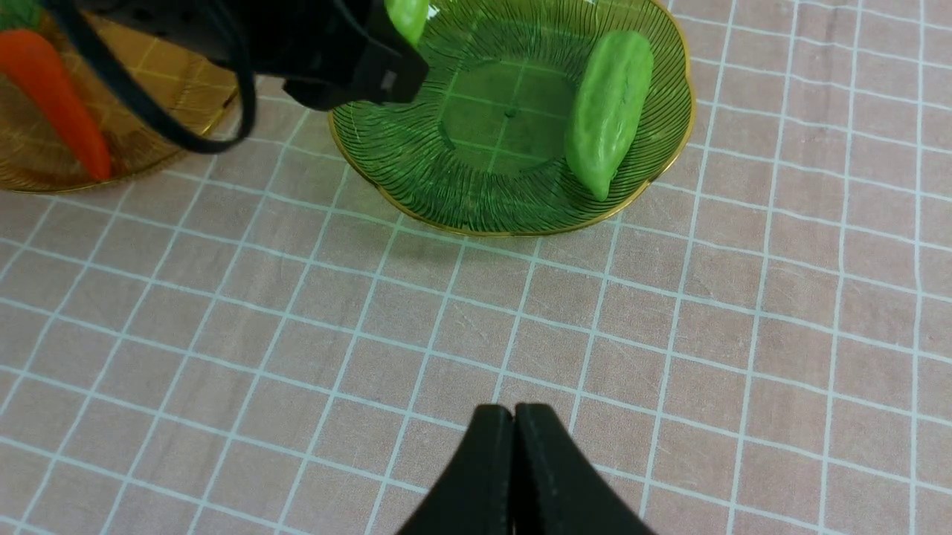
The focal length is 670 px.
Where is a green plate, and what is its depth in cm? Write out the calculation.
Position in the image: (457, 153)
Edge pixels: (331, 117), (693, 117)
Size in pixels = 693 - 331 = 362 px
Actual size: about 24.4 cm
Distance from the camera = focal length * actual size / size in pixels = 670 * 24.4 / 362 = 45.2 cm
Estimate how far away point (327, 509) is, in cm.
38.0
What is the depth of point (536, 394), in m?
0.406
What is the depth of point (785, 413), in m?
0.400
